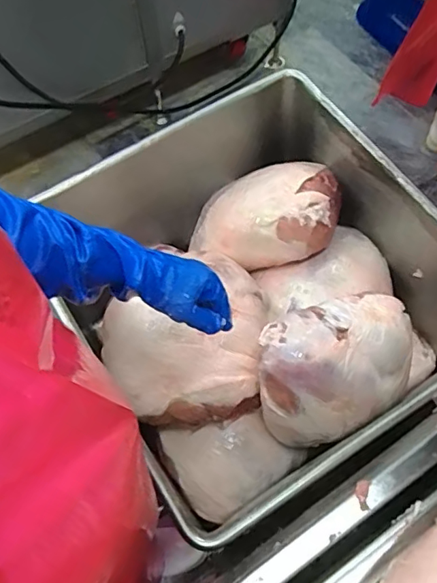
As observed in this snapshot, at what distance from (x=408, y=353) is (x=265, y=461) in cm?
37.7

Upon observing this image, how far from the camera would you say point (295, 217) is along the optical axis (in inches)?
39.92

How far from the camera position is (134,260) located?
1.970 ft

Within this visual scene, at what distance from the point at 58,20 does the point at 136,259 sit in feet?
4.286

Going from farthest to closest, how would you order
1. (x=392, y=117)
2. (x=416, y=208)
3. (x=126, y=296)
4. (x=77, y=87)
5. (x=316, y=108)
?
(x=392, y=117)
(x=77, y=87)
(x=316, y=108)
(x=416, y=208)
(x=126, y=296)

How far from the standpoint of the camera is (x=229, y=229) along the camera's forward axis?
1084mm

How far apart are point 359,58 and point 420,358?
1.557m

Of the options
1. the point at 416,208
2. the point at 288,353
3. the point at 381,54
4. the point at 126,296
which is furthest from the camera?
the point at 381,54

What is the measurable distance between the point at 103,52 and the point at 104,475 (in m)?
1.629

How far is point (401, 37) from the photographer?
2029mm

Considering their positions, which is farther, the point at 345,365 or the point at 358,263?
the point at 358,263

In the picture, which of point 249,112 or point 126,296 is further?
point 249,112

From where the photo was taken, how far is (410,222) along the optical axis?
981 millimetres

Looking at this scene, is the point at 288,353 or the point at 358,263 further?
the point at 358,263

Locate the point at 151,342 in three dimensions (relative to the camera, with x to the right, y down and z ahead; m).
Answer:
(-0.124, 0.095, 0.952)

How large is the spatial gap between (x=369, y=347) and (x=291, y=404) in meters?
0.161

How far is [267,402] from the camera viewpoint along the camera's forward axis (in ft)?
2.946

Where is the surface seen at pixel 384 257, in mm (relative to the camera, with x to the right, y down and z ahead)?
(368, -76, 1138)

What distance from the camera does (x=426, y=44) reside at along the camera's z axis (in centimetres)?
169.1

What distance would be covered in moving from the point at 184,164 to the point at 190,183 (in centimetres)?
4.6

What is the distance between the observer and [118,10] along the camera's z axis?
1574mm

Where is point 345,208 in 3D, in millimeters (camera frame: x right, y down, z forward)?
(288, -187, 1168)

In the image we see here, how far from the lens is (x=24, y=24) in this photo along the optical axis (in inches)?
61.73
